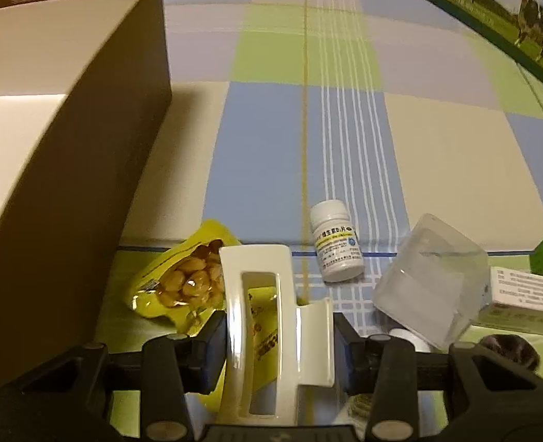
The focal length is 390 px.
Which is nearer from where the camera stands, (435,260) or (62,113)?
(62,113)

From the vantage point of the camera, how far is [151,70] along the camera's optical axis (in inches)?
9.85

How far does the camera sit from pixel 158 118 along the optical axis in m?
0.29

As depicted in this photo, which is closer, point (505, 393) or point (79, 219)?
point (505, 393)

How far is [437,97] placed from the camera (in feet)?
1.15

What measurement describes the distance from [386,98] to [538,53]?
26.7cm

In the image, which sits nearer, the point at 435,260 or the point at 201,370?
the point at 201,370

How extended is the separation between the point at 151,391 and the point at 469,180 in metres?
0.30

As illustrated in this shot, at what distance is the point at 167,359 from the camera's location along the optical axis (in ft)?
0.29

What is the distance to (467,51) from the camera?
0.41 m

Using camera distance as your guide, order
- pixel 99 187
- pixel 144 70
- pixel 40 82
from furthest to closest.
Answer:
pixel 40 82 > pixel 144 70 > pixel 99 187

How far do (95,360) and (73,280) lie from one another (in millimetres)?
110

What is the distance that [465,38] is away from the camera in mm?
433

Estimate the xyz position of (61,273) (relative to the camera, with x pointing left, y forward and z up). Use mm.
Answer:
(99, 161, -25)

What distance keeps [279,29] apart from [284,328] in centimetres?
36.1

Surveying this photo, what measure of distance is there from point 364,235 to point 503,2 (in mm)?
410

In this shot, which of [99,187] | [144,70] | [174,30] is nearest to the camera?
[99,187]

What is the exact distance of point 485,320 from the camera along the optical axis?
8.46 inches

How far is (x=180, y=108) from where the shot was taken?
31.5 centimetres

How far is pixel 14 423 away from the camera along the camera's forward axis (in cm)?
5.3

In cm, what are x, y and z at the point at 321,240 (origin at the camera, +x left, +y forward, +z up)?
(-3.0, 23.1, -1.2)

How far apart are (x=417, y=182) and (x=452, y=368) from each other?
0.23 m

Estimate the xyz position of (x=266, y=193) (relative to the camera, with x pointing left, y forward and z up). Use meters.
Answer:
(0.003, 0.271, 0.020)
